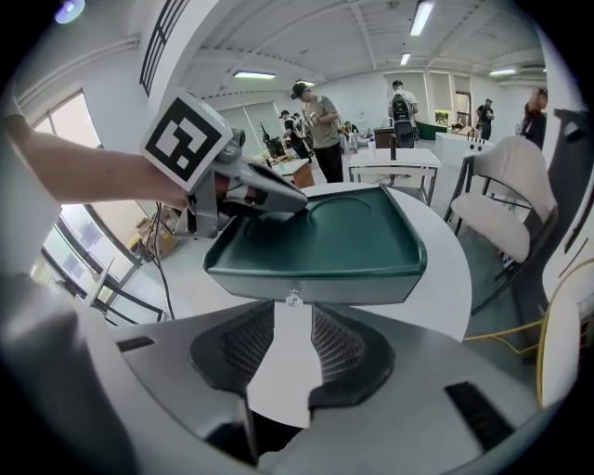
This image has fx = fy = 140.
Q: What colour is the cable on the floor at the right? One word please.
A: Yellow
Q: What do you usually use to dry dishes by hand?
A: A tea towel
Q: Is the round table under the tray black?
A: No, the round table is white.
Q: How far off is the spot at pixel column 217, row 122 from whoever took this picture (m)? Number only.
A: 0.081
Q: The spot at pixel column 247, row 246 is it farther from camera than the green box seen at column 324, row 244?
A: Yes.
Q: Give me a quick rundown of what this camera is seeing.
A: It's a fisheye view of a busy indoor room with white walls and ceiling lights. A tray sits on a round table just past the gripper's dark fingers, and an arm on the left is holding a device with a black and white marker on it. Several people are standing further back among tables and a chair.
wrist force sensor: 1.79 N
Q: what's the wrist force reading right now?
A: The wrist force sensor reads 1.79 N.
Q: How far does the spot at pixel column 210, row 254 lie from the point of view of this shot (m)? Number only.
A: 0.180
